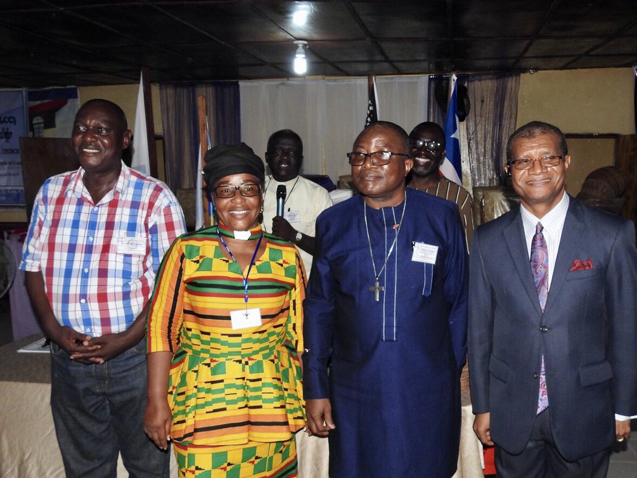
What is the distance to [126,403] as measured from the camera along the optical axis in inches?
93.4

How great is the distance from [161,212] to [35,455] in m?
1.52

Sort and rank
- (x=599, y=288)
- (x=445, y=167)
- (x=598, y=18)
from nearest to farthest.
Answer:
1. (x=599, y=288)
2. (x=445, y=167)
3. (x=598, y=18)

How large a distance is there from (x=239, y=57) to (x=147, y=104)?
394 centimetres

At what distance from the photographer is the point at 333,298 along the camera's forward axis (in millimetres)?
2097

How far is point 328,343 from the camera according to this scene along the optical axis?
2100 millimetres

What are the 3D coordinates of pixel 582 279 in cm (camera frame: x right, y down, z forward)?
(89, 14, 182)

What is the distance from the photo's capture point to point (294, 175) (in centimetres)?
394

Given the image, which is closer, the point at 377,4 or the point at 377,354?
the point at 377,354

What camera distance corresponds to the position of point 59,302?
2358 millimetres

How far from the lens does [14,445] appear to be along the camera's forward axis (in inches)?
113

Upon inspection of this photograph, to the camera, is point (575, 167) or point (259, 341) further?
point (575, 167)

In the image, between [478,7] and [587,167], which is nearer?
[478,7]

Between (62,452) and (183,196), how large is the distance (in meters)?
6.38

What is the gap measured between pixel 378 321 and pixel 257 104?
7.99 meters

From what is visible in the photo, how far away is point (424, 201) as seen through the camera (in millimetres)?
2127

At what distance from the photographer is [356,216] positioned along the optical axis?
2136mm

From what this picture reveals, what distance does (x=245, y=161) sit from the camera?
1.98 metres

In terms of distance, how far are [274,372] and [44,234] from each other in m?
1.19

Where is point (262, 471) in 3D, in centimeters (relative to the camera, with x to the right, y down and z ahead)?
(-20, 83, 197)

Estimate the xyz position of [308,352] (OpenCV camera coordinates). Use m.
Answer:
(-0.03, 0.42, 2.07)

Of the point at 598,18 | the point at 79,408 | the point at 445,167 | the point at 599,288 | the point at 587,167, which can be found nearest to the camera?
the point at 599,288

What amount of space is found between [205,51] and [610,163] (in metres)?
6.36
